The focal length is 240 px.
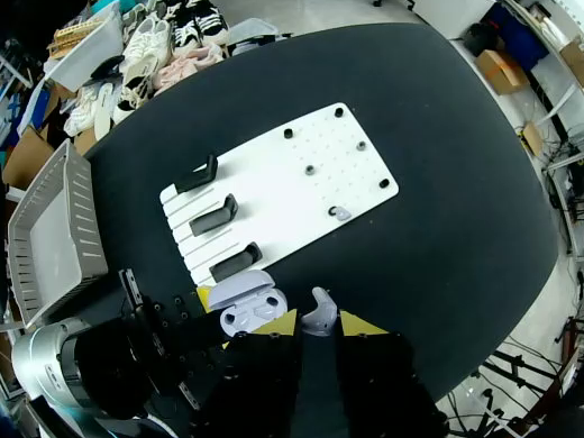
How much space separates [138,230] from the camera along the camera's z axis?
0.303m

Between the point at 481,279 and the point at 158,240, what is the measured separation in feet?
1.642

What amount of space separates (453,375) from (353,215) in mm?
329

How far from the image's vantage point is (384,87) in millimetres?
332

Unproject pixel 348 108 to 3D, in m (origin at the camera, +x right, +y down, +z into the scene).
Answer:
(0.082, -0.169, 0.325)

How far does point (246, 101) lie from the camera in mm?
329

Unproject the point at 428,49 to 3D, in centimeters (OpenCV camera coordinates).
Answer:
(28.1, -37.3, 35.2)

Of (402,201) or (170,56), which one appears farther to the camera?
(170,56)

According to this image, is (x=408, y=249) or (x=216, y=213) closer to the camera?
(x=216, y=213)

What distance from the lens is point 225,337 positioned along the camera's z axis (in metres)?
0.155

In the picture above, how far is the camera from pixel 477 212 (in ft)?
0.987

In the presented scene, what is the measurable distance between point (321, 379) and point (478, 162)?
437mm

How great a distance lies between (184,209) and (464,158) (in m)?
0.443

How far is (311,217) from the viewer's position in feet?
0.966

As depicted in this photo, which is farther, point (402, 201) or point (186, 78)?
point (186, 78)

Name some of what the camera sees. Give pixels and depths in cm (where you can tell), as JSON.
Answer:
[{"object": "black tabletop", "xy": [449, 245], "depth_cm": 29.5}, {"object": "earbud case", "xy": [245, 304], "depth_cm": 15.3}, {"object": "white board", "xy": [282, 191], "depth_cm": 29.9}, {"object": "grey slatted basket", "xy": [51, 235]}, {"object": "white earbud", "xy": [324, 315]}]

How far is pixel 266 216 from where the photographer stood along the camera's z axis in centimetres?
29.5

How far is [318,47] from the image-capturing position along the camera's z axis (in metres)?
0.347
